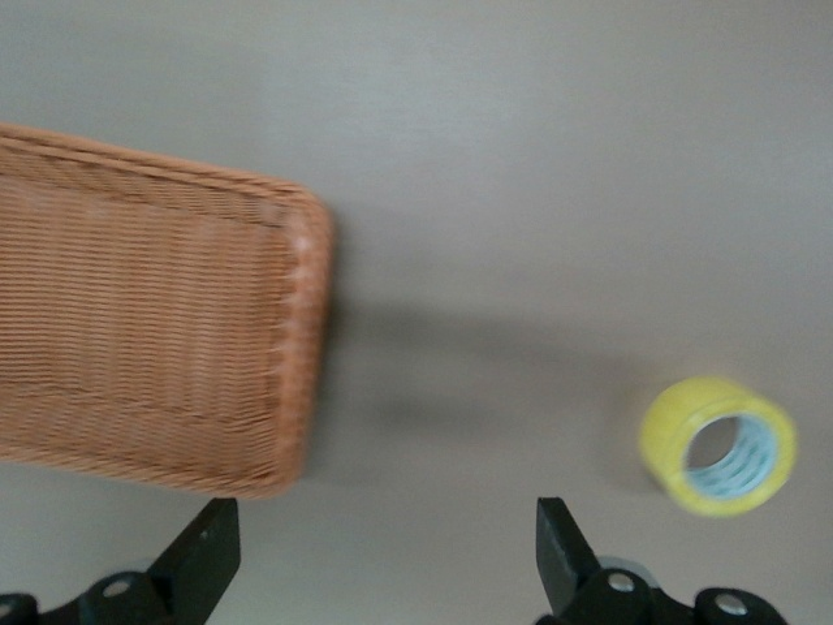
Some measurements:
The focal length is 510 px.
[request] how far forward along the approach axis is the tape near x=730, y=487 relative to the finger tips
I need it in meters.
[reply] 0.251
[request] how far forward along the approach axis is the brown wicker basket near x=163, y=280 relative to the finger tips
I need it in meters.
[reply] 0.256
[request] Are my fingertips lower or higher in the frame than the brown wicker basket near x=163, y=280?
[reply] lower
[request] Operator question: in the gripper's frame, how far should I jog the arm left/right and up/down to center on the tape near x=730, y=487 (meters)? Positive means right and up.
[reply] 0.272, -0.104
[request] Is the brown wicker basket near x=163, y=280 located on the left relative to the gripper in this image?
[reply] yes
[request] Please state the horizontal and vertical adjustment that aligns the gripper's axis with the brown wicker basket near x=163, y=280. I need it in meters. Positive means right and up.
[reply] -0.202, 0.071
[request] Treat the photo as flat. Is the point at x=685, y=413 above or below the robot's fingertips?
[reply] above
